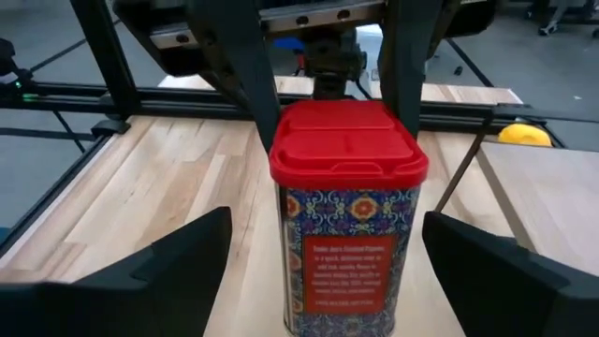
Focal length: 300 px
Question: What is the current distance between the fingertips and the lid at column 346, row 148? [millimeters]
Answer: Distance is 31 mm.

